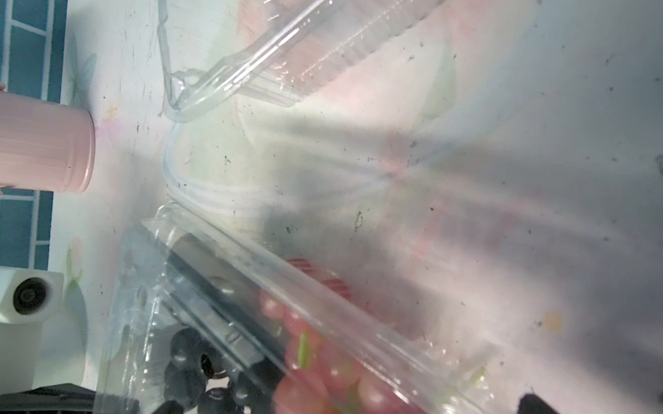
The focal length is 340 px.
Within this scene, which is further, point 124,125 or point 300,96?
point 124,125

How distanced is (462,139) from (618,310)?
0.242ft

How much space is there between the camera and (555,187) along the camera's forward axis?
11.4 centimetres

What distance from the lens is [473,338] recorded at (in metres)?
0.128

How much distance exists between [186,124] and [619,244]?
26.4 centimetres

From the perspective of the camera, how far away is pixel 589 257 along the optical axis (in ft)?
0.353

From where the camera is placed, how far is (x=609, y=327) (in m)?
0.103

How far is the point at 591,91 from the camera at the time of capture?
11.0cm

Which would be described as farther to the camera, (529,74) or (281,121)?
(281,121)

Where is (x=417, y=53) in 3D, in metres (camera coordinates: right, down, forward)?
(0.038, -0.062, 0.148)

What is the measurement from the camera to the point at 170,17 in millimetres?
284

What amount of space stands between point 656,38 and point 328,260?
5.63 inches

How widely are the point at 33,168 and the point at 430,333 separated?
0.403 m

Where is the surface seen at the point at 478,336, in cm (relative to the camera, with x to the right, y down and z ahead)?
(5.6, 4.6, 12.7)

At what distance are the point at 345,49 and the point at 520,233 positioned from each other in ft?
0.378

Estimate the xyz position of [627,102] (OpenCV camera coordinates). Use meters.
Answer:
(0.093, -0.030, 0.104)

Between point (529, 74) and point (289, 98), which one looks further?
point (289, 98)

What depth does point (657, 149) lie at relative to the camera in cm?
9.9

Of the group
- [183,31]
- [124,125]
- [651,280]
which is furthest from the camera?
[124,125]

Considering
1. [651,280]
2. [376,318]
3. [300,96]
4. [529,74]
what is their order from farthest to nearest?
[300,96], [376,318], [529,74], [651,280]

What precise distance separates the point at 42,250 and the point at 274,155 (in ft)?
1.704

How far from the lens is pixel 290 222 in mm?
190

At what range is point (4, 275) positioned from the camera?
7.24 inches
